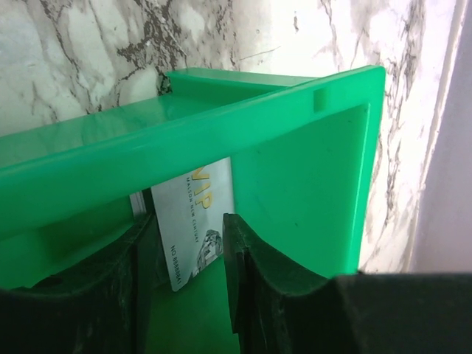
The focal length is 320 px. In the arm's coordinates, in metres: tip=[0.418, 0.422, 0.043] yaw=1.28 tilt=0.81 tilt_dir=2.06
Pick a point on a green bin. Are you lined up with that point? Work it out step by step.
Green bin: at (11, 202)
Where the gripper would land if lowered straight down: (176, 209)
Error right in the image: about -0.072 m
Error up in the image: about 0.046 m
Image right, in the arm's axes = (cos(yaw), sin(yaw)) = (cos(1.28), sin(1.28)) = (0.287, 0.958)
Image up, in the arm's axes = (-sin(yaw), cos(yaw)) = (-0.958, 0.287)
Move = error right * image right + error up * image up = -0.072 * (0.287, 0.958) + 0.046 * (-0.958, 0.287) = (-0.065, -0.056) m
New position = tip + move = (0.418, 0.422) + (-0.065, -0.056) = (0.353, 0.366) m
Length of the move = sqrt((-0.065)^2 + (-0.056)^2) = 0.086 m
Lined up (within 0.02 m)? 0.086 >= 0.02, so no
